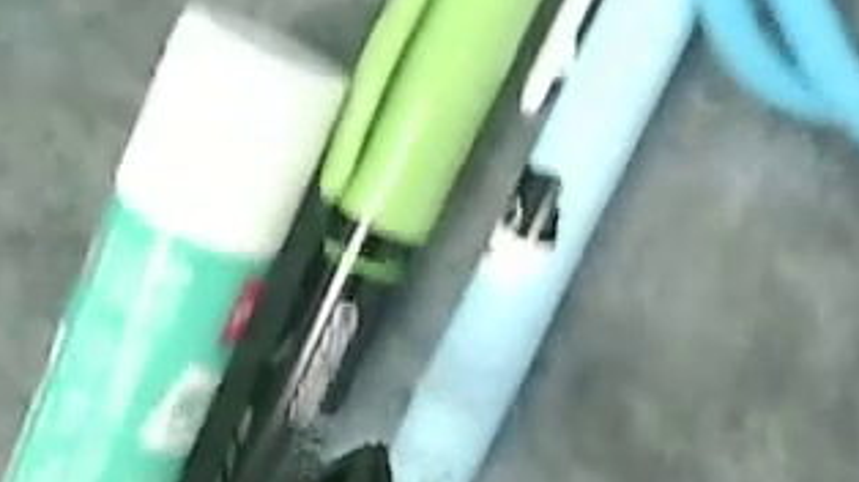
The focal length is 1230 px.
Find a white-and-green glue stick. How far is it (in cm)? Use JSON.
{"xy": [135, 379], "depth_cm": 14.3}
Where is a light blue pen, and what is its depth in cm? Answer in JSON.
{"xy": [504, 299], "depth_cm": 15.3}
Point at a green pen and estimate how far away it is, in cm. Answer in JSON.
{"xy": [419, 91], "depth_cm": 14.3}
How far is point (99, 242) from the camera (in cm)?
14.2
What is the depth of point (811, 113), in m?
0.148
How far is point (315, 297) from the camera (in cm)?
14.9
